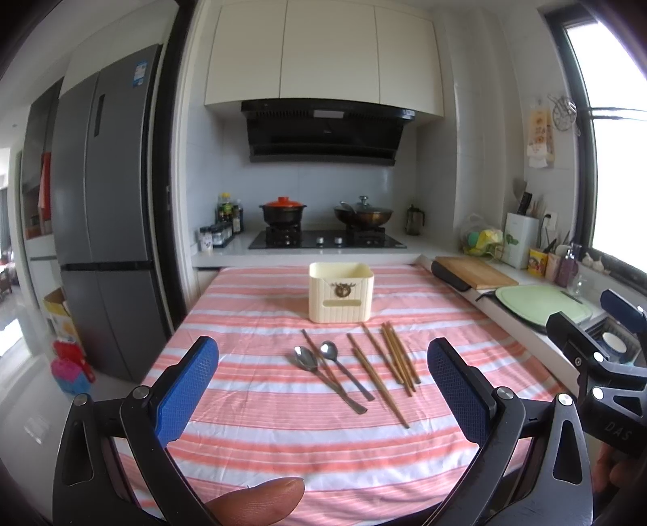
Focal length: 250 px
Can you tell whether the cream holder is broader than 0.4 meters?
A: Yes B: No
B

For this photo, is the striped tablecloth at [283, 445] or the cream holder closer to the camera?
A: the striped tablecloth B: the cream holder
A

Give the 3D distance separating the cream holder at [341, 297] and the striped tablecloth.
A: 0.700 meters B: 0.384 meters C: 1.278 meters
B

